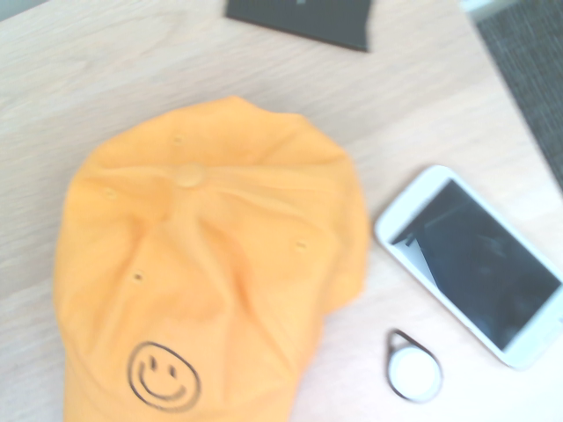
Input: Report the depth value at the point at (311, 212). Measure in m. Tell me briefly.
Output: 0.281 m from the camera.
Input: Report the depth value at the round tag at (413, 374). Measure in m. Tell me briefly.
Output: 0.341 m from the camera.
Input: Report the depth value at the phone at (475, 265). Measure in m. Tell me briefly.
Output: 0.342 m from the camera.
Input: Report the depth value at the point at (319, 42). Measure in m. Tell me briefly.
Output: 0.360 m from the camera.
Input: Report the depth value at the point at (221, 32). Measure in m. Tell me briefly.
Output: 0.359 m from the camera.
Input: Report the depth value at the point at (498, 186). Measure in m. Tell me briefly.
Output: 0.353 m from the camera.
